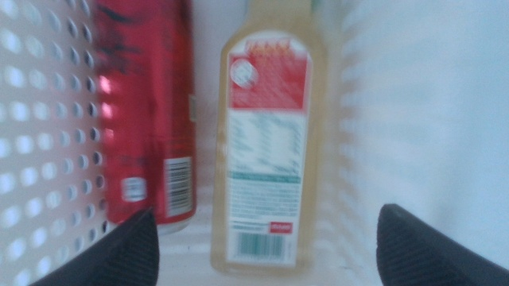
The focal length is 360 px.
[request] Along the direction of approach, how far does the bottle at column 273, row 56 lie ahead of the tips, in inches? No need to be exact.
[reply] Approximately 4in.
